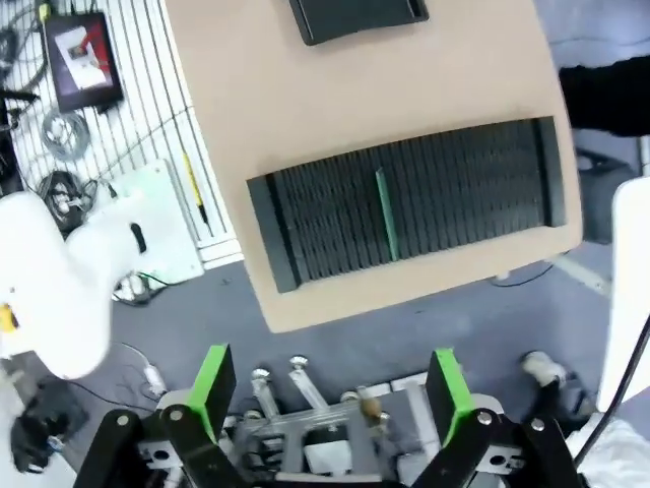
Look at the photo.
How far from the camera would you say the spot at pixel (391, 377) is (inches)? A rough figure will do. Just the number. 66
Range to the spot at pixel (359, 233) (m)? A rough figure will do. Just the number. 0.54
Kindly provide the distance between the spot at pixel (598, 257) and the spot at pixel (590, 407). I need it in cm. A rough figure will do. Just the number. 87
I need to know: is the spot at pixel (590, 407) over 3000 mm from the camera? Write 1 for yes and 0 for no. 0
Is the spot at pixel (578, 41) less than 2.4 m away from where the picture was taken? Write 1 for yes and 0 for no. 1
